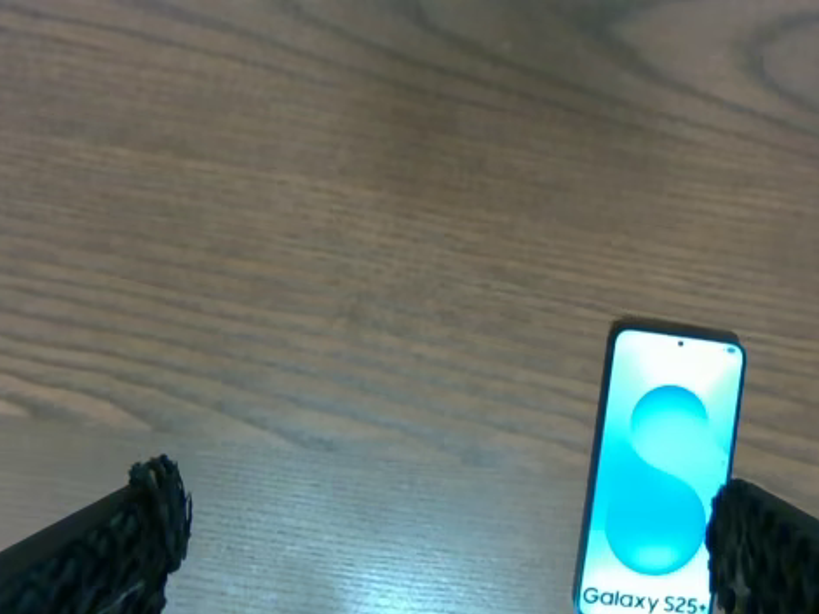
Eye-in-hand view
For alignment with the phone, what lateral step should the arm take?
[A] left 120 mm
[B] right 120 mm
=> [B] right 120 mm
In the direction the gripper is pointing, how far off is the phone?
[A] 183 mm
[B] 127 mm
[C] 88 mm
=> [A] 183 mm
